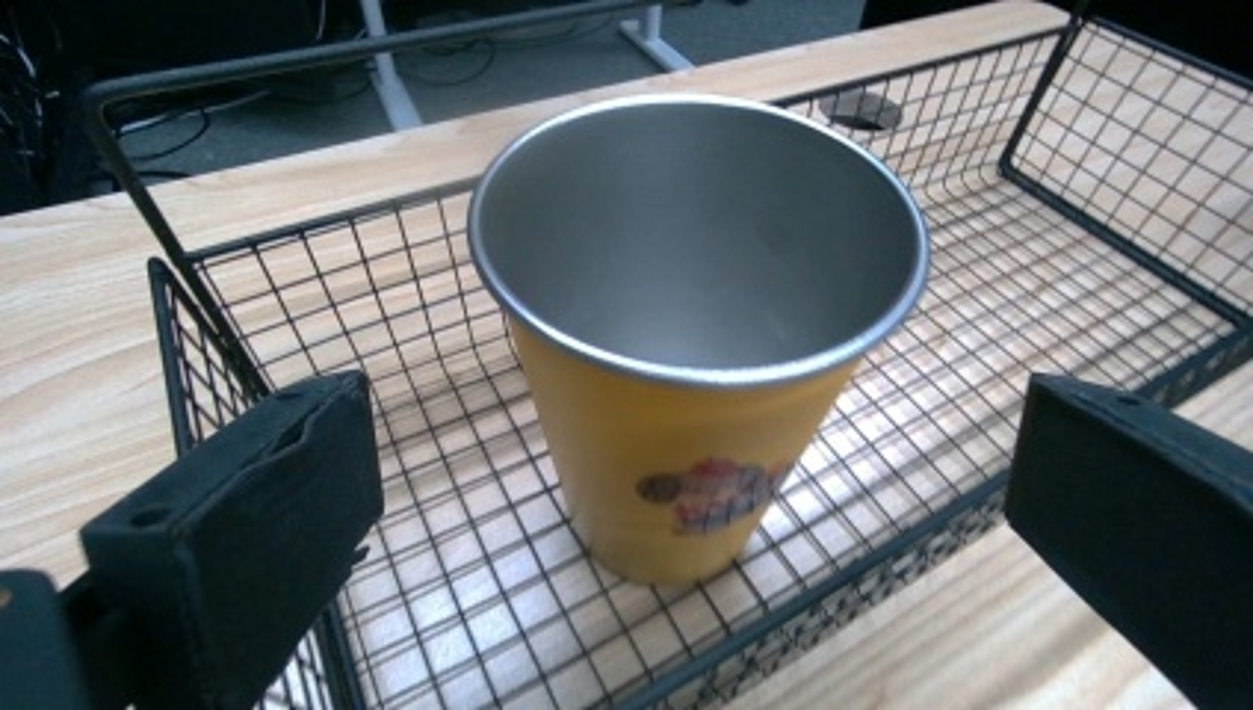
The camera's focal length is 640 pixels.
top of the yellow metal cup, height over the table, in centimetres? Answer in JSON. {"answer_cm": 11.4}
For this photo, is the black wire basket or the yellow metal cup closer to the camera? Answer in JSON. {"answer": "yellow metal cup"}
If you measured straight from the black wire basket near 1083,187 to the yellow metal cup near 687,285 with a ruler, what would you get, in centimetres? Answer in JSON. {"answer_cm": 27.7}
